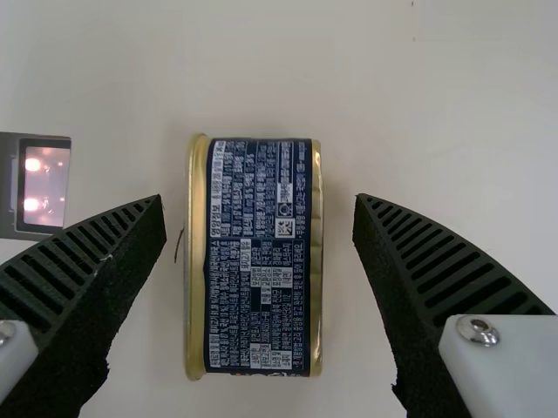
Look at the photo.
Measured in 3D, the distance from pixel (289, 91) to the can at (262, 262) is 104 mm.
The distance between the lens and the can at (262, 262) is 133 mm.
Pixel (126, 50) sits 201 mm from the camera.
